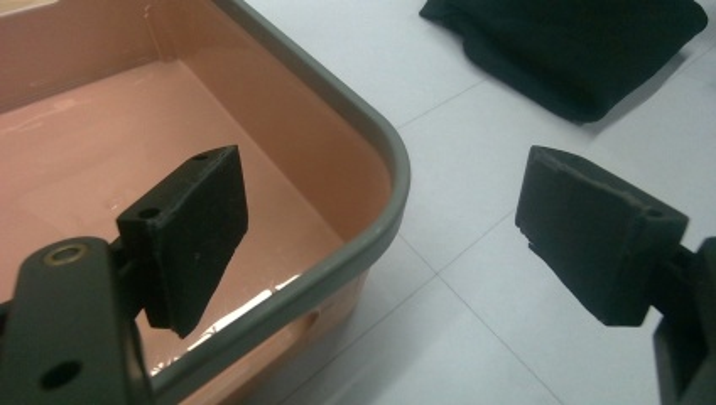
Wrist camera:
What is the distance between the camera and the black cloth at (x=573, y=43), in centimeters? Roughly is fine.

28

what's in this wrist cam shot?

Open gripper jaws over the corner of a plastic tub on a tiled surface, with a dark folded cloth behind.

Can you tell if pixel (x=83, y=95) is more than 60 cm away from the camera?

No

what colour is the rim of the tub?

grey

